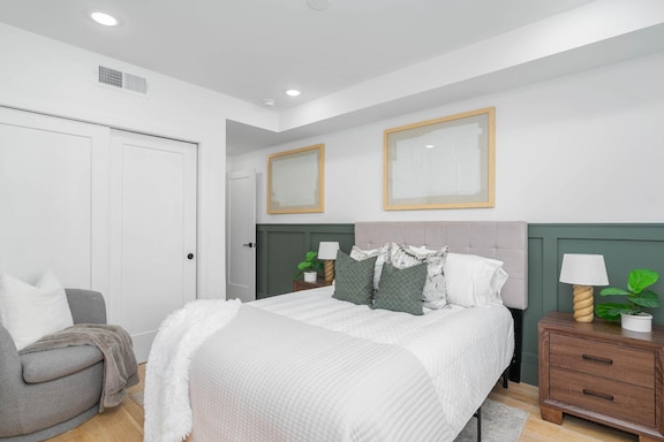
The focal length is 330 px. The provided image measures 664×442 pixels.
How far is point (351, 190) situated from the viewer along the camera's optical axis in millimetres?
3851

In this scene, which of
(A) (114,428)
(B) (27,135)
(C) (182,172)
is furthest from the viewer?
(C) (182,172)

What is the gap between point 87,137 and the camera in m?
2.81

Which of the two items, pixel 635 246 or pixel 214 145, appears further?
pixel 214 145

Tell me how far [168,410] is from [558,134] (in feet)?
10.1

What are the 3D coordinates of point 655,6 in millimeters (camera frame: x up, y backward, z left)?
(1218, -1861, -1835)

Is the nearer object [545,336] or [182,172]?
[545,336]

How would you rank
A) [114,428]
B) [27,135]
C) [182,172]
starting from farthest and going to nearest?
[182,172], [27,135], [114,428]

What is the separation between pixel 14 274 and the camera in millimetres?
2478

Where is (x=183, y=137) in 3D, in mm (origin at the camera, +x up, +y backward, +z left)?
(830, -3357, 1473)

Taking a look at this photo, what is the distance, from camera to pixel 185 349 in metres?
1.66

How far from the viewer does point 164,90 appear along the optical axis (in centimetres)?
321

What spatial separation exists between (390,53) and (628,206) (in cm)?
206

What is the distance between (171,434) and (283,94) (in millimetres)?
3102

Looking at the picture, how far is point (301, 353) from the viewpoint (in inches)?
56.3

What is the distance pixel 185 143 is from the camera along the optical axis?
3.46m

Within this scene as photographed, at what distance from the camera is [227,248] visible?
5.19m

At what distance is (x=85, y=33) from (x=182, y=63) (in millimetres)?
680

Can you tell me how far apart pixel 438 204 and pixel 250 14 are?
7.06 feet

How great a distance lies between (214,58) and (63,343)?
7.79 feet

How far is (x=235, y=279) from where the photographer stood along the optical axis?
5103 mm

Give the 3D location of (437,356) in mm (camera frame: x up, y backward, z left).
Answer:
(-633, -1539, -493)
